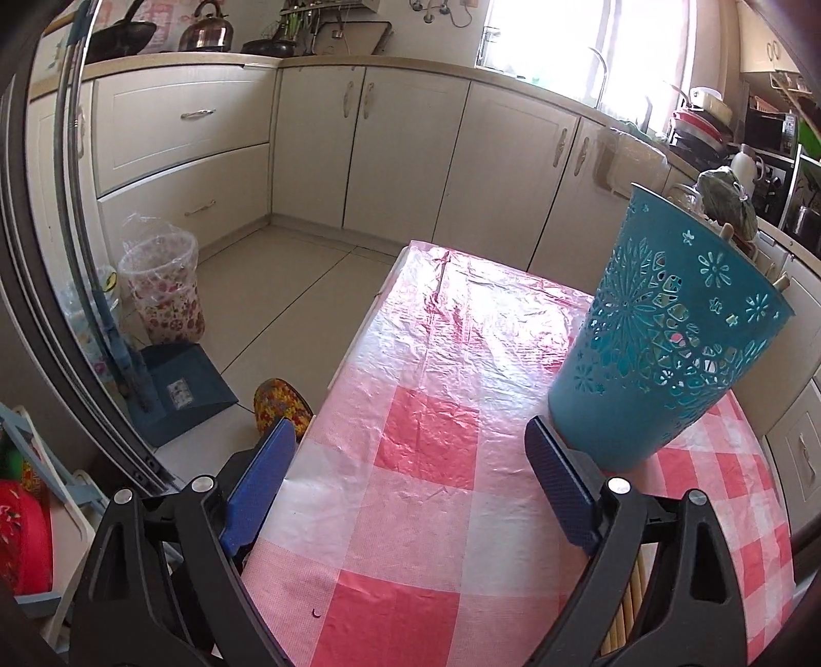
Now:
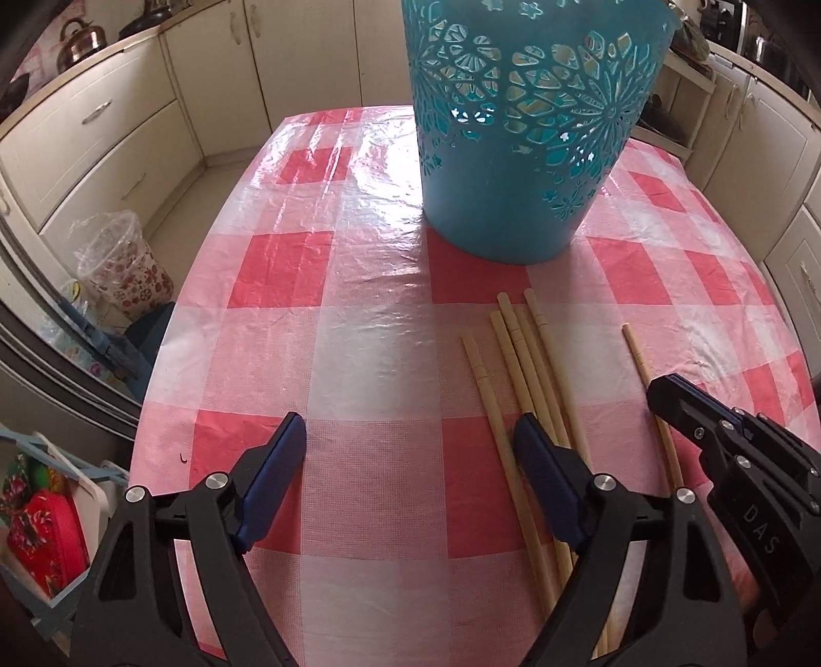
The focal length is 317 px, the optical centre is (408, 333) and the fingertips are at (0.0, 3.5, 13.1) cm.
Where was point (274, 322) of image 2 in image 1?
[428, 497]
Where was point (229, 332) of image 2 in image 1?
[378, 495]
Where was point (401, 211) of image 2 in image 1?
[533, 404]
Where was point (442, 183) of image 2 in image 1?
[592, 405]
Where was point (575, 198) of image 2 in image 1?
[675, 434]
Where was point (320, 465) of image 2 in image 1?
[469, 630]
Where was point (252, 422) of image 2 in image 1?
[406, 591]
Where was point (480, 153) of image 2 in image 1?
[641, 400]
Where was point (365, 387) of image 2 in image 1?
[509, 570]
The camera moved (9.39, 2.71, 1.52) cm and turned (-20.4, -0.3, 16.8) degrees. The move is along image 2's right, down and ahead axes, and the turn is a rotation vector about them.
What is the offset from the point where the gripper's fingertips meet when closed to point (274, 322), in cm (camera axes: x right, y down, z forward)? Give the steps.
Same point in image 1: (428, 497)
Lens distortion: too large to triangulate
Estimated depth ≈ 14.9 cm
Right of the camera ≈ -6.7 cm
Down from the camera ≈ -0.5 cm
From the fingertips = (right, down, depth) - fingertips = (-6.7, -0.5, 14.9) - (0.0, 3.5, 13.1) = (-6.7, -4.0, 1.8) cm
Would closing now pinch that exact spot? no
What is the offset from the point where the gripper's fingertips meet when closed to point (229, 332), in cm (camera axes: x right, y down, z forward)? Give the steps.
Same point in image 1: (378, 495)
Lens distortion: too large to triangulate
Estimated depth ≈ 14.4 cm
Right of the camera ≈ -9.2 cm
Down from the camera ≈ 0.0 cm
From the fingertips = (right, down, depth) - fingertips = (-9.2, 0.0, 14.4) - (0.0, 3.5, 13.1) = (-9.2, -3.5, 1.3) cm
Would closing now pinch that exact spot? no
